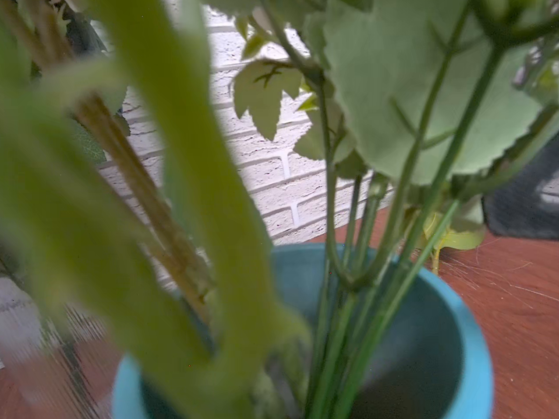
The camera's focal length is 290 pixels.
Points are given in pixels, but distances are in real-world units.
From the spot at pixel [484, 264] to the spot at pixel [8, 389] it is 64.7 centimeters.
The spot at pixel [535, 294] appears at a camera distance of 32.9 centimeters.
The distance from the spot at pixel [23, 320] to the spot at pixel [10, 299] is 1.8 centimeters.
The camera is separated from the spot at pixel [8, 389] by 38.4 centimeters.
The z-distance from the camera to the spot at pixel [10, 299] is 23.9 centimeters.
Checking the spot at pixel [23, 320] against the spot at pixel [323, 410], the one with less depth is the spot at pixel [323, 410].
